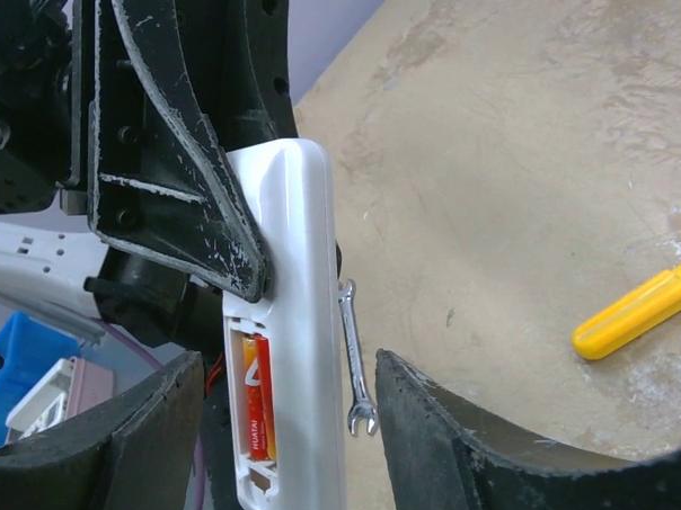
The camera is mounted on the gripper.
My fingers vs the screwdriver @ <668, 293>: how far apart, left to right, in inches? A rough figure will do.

Right: 7 inches.

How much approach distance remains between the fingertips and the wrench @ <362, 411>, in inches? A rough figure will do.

3 inches.

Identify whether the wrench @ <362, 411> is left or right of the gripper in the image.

Right.

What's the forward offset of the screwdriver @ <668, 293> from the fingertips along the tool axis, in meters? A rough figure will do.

0.07 meters.

